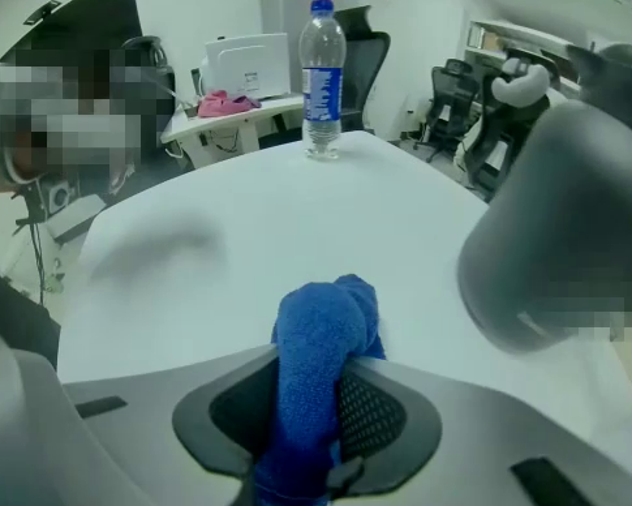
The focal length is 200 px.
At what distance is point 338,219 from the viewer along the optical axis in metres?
0.22

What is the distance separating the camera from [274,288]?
6.58 inches

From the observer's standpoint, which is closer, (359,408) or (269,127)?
(359,408)

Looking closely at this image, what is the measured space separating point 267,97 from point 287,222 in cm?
75.4

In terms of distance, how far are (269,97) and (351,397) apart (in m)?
0.93

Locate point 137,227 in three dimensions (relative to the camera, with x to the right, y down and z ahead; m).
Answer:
(-0.255, -0.035, 0.222)

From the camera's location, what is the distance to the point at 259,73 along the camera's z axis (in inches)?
22.44

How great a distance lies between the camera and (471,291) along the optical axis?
0.14 meters

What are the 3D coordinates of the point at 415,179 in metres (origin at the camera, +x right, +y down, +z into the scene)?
(0.154, -0.114, 0.275)

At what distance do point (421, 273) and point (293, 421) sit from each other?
16.0 centimetres

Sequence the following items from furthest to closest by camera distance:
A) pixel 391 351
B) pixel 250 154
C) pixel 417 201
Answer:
pixel 250 154, pixel 417 201, pixel 391 351

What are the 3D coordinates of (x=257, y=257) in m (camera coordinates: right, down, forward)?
(-0.057, 0.005, 0.188)

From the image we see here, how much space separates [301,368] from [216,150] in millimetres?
1578

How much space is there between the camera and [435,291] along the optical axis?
0.526ft

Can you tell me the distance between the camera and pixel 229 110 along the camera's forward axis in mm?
540

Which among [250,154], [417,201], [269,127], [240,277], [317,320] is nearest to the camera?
[317,320]

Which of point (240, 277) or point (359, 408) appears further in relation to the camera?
point (240, 277)

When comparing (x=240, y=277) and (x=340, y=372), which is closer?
(x=340, y=372)

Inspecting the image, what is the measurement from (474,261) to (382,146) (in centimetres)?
31.3

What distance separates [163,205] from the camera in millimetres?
250

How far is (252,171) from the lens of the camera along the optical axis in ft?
0.97

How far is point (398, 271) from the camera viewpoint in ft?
0.57

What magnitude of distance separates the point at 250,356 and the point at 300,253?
4.65 inches
